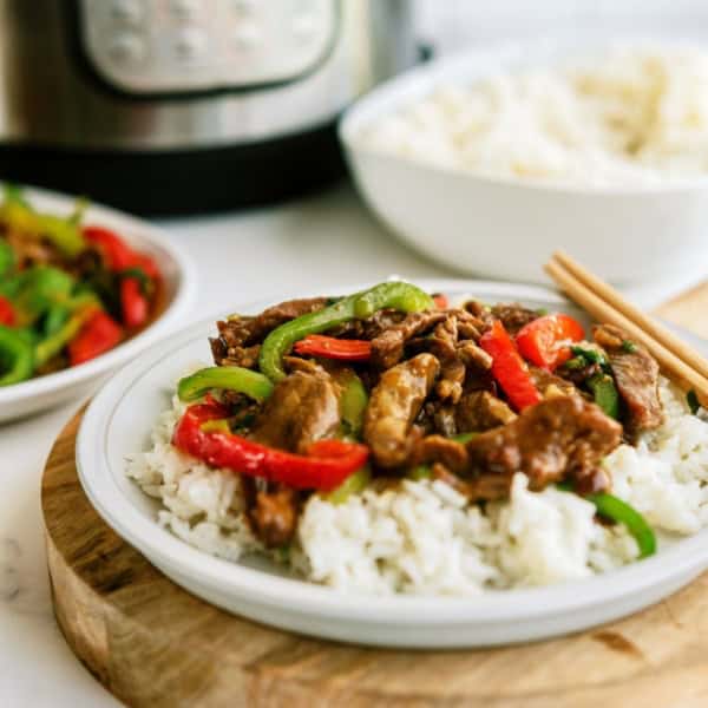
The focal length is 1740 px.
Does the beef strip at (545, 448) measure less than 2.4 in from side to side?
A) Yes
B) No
A
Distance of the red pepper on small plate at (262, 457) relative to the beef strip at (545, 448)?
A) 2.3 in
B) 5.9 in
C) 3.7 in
C
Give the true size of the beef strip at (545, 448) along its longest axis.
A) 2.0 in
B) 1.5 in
A
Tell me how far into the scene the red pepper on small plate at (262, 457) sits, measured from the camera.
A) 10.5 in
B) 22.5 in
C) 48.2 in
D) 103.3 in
B
